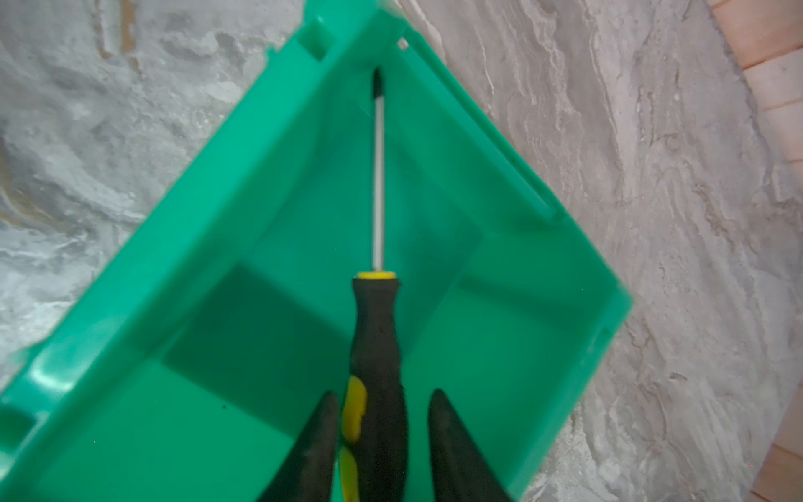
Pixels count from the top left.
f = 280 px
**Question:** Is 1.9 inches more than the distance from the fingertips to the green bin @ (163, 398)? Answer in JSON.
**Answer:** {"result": false}

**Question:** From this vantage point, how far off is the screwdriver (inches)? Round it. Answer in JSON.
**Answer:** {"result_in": 3}

